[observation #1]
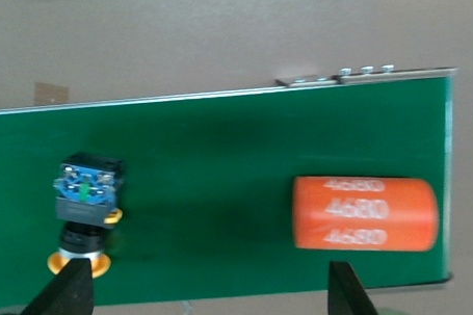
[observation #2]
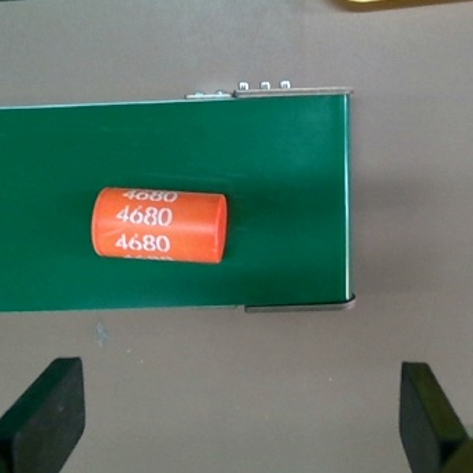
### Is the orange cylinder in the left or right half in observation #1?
right

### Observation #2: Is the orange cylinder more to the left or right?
left

